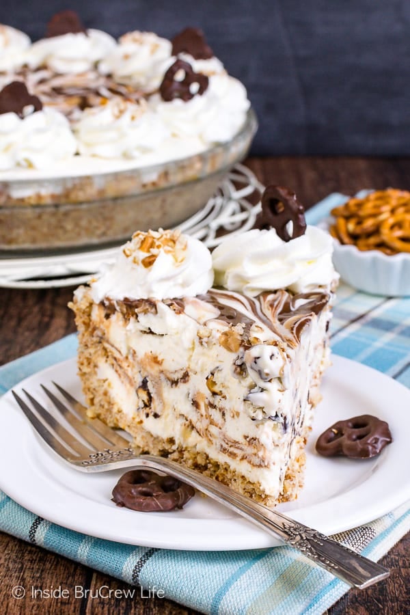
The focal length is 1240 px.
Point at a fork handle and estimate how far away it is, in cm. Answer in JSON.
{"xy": [280, 527], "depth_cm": 47.9}
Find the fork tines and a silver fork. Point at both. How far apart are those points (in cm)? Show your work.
Fork tines: pixel (76, 419), depth ≈ 58.0 cm
Silver fork: pixel (121, 454), depth ≈ 55.2 cm
Difference in the image plane ≈ 2.7 cm
Depth difference = 58.0 − 55.2 = 2.8 cm
Distance = √(difference in the image plane² + depth difference²) = √(2.7² + 2.8²) = 3.9 cm
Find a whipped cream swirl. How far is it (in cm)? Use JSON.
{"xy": [274, 262], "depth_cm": 57.9}
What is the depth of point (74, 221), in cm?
72.3
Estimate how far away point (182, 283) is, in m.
0.56
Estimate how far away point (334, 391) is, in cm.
60.1
